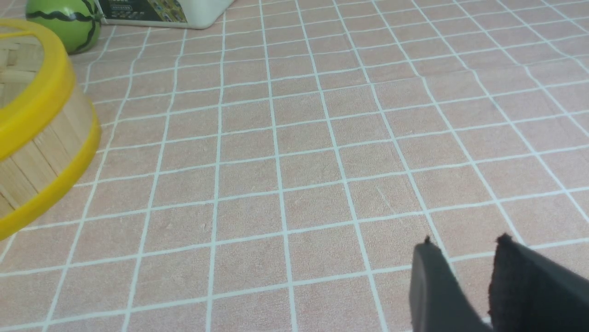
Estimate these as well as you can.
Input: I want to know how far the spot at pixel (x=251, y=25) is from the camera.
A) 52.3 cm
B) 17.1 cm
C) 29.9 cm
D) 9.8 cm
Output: A)
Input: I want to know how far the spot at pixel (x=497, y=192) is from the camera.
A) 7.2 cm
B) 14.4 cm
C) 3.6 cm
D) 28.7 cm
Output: D)
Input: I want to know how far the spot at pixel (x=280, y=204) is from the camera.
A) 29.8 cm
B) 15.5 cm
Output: A)
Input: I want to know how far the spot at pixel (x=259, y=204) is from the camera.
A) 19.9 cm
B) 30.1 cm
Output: B)
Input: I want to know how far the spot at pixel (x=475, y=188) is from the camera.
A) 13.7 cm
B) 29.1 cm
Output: B)
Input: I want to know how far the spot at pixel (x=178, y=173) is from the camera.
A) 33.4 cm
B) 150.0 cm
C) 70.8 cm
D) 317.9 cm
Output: A)
